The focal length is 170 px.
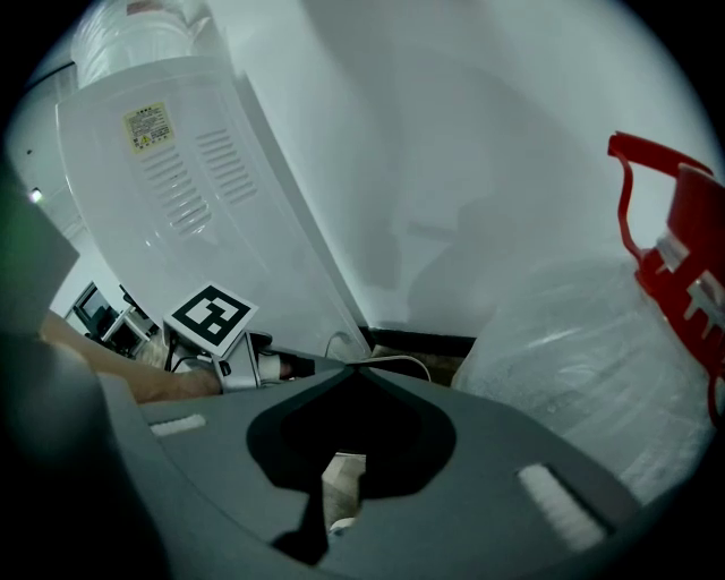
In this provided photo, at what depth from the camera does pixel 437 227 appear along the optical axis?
0.234 meters

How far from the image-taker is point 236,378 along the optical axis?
10.3 centimetres

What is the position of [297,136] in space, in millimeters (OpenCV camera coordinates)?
(-104, -239, 208)

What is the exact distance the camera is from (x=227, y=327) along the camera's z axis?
0.115 meters

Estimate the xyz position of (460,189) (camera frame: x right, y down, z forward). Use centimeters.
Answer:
(12.6, -12.7, 18.6)

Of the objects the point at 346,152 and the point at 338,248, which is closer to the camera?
the point at 346,152

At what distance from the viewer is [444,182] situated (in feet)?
0.622

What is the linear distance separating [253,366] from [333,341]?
278 mm

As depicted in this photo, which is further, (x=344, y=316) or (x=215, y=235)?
(x=344, y=316)

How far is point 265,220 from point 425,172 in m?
0.241

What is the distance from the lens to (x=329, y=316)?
1.205ft

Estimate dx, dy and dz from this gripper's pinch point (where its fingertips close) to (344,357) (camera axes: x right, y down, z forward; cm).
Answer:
(-4.1, 12.9, 31.9)

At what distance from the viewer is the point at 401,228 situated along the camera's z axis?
0.260 m

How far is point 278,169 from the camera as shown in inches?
9.32

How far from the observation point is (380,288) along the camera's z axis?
14.62 inches

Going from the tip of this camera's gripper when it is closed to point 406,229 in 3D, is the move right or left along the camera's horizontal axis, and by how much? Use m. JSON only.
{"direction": "right", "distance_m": 0.075}

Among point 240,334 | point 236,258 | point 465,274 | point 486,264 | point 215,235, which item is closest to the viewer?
point 240,334

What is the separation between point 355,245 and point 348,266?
0.200 feet

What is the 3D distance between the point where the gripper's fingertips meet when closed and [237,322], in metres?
0.104

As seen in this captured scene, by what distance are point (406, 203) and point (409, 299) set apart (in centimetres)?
20.1

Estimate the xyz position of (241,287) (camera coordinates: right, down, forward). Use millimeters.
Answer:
(-176, -1, 217)

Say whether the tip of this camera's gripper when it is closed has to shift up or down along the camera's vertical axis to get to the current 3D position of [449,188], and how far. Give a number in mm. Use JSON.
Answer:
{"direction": "up", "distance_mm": 183}

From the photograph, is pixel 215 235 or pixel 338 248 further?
pixel 338 248

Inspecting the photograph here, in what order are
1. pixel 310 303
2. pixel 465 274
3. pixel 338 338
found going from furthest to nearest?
pixel 338 338 → pixel 310 303 → pixel 465 274

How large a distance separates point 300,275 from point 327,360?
0.178 meters

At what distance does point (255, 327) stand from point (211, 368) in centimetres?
14.7

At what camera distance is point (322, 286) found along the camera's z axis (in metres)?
0.345
